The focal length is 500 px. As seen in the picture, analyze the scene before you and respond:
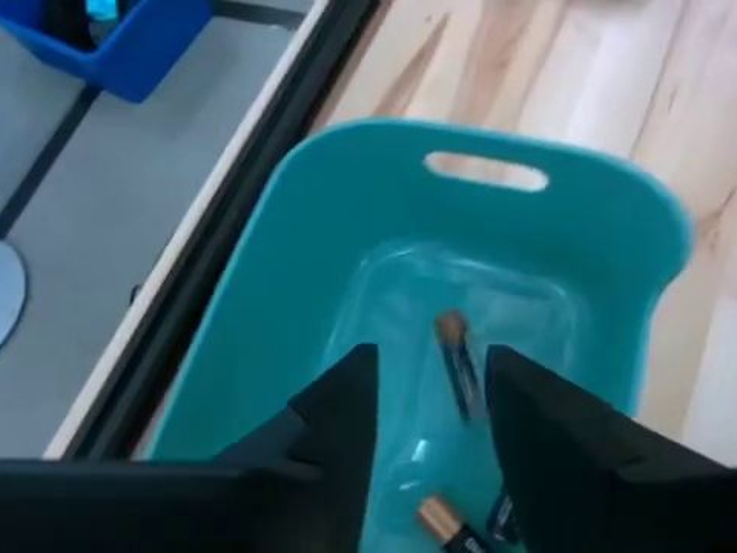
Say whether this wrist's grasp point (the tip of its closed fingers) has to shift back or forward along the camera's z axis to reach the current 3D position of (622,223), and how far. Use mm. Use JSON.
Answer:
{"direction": "forward", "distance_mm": 65}

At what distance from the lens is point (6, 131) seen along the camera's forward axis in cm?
173.9

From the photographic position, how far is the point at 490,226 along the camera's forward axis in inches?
8.69

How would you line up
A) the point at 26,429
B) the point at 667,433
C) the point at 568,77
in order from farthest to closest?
the point at 26,429, the point at 568,77, the point at 667,433

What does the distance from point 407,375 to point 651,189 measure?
128 millimetres

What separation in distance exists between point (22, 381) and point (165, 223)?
1.844 feet

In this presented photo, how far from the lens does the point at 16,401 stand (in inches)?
52.75

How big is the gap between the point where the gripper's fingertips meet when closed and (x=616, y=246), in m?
0.112

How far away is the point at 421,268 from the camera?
246mm

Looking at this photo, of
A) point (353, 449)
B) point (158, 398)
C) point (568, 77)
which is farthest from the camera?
point (568, 77)

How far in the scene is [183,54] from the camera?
65.92 inches

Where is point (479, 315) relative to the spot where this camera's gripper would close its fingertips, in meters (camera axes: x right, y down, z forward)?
(0.038, -0.002, 0.123)

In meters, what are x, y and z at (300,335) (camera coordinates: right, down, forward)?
(-0.030, 0.026, 0.222)

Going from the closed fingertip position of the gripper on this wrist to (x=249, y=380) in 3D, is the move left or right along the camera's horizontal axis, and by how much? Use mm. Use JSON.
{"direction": "left", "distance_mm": 61}

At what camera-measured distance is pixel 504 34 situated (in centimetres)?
29.3

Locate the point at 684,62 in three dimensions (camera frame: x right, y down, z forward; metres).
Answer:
(0.171, -0.116, 0.260)

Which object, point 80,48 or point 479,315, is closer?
point 479,315

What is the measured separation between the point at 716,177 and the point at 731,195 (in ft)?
0.038

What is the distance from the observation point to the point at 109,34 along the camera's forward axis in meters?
1.587

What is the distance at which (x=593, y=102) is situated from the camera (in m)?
0.264

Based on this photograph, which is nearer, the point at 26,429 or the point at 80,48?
the point at 26,429

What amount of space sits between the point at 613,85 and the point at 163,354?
0.902 ft

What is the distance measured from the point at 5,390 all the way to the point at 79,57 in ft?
3.178

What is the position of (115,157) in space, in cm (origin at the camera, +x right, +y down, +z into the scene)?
(-78.0, -36.8, 157.1)

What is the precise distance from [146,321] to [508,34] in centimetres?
26.0

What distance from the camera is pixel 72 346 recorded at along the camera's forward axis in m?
1.360

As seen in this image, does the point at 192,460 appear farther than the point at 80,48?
No
